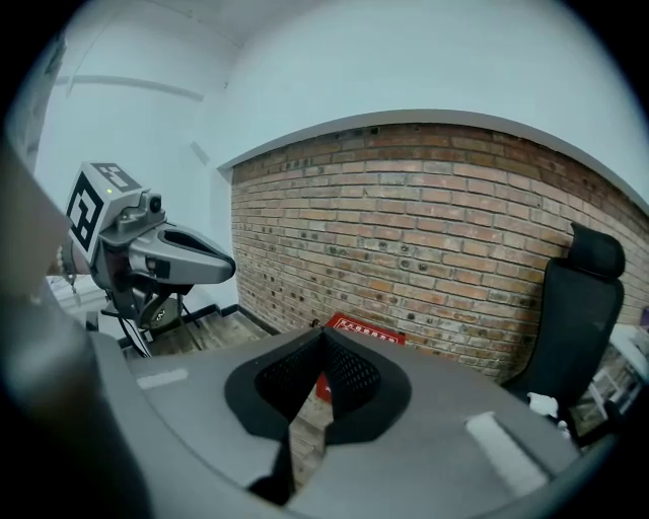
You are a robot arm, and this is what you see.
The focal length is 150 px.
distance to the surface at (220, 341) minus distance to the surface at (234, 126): 36.2 cm
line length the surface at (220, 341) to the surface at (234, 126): 161.9 cm
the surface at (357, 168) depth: 64.8 cm
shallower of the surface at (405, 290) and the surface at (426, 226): the surface at (426, 226)
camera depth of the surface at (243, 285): 136.0 cm
